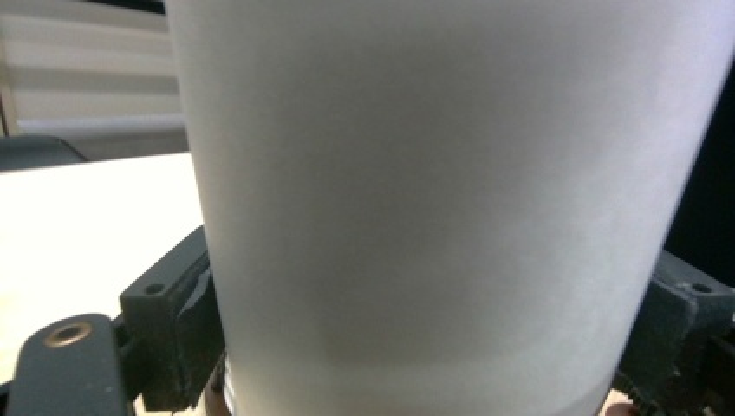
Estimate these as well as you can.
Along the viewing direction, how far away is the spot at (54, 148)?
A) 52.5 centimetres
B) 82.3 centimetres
B

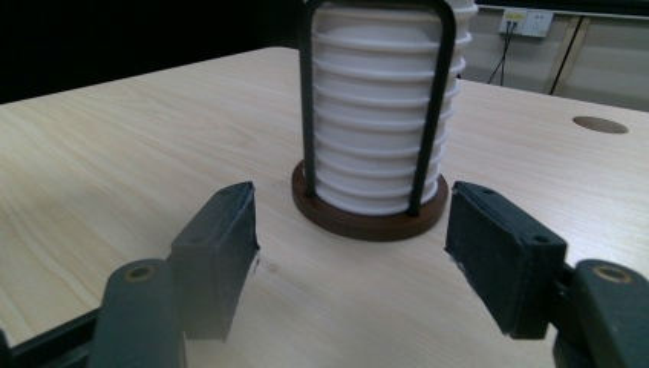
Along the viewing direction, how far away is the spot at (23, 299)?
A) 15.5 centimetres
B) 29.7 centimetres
A

